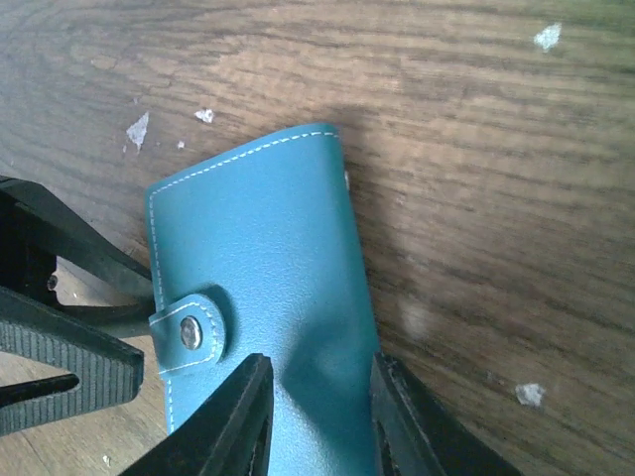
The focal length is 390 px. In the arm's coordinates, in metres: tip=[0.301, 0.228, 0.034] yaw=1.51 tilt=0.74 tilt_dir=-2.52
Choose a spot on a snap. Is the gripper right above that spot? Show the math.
Snap: at (188, 334)
Going straight down, the gripper lands at: (322, 377)
Error right in the image ≈ -0.041 m
Error up in the image ≈ 0.008 m
Image right, in the arm's axes = (cos(yaw), sin(yaw)) = (cos(1.51), sin(1.51)) = (0.061, 0.998)
Image up, in the arm's axes = (-sin(yaw), cos(yaw)) = (-0.998, 0.061)
Move = error right · image right + error up · image up = -0.041 · (0.061, 0.998) + 0.008 · (-0.998, 0.061) = (-0.010, -0.040) m
Goal = tip + move = (0.301, 0.228) + (-0.010, -0.040) = (0.291, 0.188) m
Distance to move = √((-0.010)² + (-0.040)²) = 0.041 m
Lined up (within 0.02 m)? 0.041 ≥ 0.02, so no
